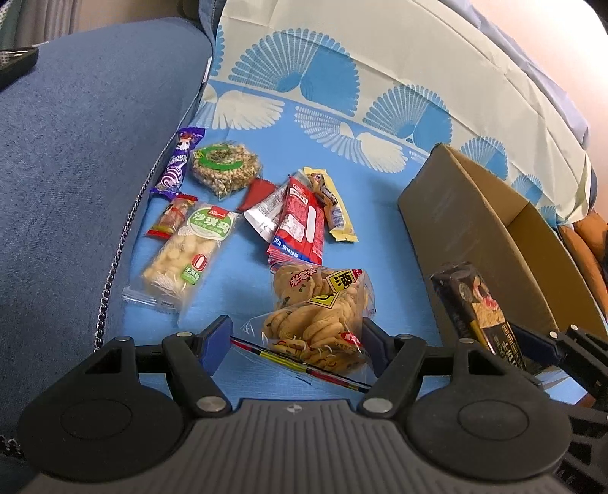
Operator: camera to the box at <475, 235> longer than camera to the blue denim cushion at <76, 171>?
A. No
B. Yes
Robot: B
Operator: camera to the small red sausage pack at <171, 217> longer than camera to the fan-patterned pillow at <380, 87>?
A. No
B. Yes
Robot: A
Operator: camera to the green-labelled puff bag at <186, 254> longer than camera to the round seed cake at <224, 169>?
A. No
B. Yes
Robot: A
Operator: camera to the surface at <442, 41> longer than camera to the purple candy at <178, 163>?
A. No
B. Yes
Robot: B
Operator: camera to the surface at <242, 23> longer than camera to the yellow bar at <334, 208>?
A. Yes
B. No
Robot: A
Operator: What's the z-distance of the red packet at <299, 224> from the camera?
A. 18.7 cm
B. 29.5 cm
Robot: B
